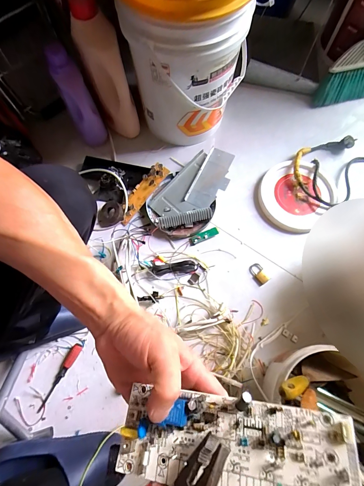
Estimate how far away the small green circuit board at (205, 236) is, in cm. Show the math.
Edge pixels: (189, 242), (217, 230)
True size across the view ≈ 8.9 cm
Size in pixels = √((217 - 189)² + (242 - 230)²) = 30 px
Focal length ≈ 260 px
Depth = focal length · true size / size in pixels = 260 · 8.9 / 30 = 77.1 cm
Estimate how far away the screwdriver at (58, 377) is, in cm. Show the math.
Edge pixels: (83, 342), (37, 411)
True size across the view ≈ 20.1 cm
Size in pixels = √((83 - 37)² + (411 - 342)²) = 83 px
Depth = focal length · true size / size in pixels = 260 · 20.1 / 83 = 63.0 cm
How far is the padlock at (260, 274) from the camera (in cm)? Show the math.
Edge pixels: (252, 264), (265, 283)
True size across the view ≈ 6.4 cm
Size in pixels = √((265 - 252)² + (283 - 264)²) = 23 px
Depth = focal length · true size / size in pixels = 260 · 6.4 / 23 = 72.3 cm
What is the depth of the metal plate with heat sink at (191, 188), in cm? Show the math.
Edge pixels: (159, 228), (234, 155)
True size across the view ≈ 31.0 cm
Size in pixels = √((234 - 159)² + (228 - 155)²) = 105 px
Depth = focal length · true size / size in pixels = 260 · 31.0 / 105 = 76.8 cm
